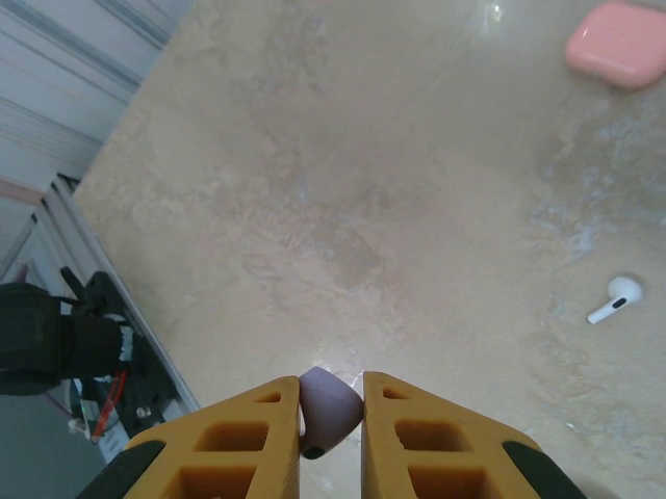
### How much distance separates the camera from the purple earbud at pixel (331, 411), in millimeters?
84 millimeters.

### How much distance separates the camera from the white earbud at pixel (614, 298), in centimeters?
About 23.2 centimeters.

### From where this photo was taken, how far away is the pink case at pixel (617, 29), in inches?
Its depth is about 9.9 inches.

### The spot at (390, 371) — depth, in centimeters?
That's 29.6 centimeters.

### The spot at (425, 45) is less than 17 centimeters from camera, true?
no

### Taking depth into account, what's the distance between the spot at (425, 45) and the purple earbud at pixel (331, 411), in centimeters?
roughly 33.7 centimeters

